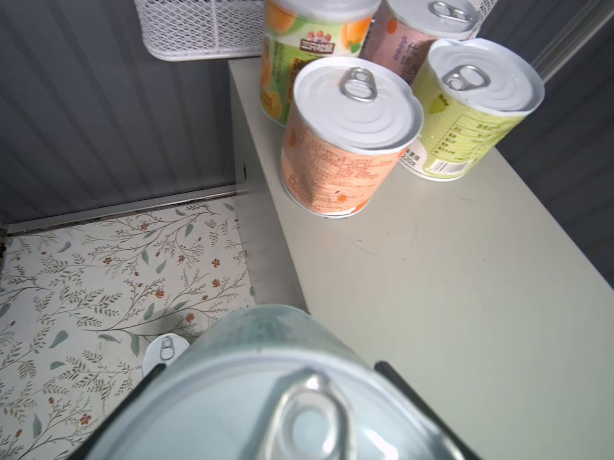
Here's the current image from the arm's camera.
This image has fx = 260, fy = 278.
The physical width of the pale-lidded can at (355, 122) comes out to 6.5 centimeters.
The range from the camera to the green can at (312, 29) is 15.6 centimeters.
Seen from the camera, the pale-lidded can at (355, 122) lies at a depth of 14.2 centimeters.
